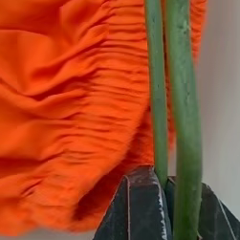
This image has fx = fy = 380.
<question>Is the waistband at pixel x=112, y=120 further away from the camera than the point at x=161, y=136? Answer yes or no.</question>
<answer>yes</answer>
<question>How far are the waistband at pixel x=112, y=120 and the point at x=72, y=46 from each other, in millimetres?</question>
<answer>They're about 33 millimetres apart.</answer>
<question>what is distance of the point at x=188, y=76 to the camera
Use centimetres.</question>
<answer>6.2 centimetres, roughly.</answer>
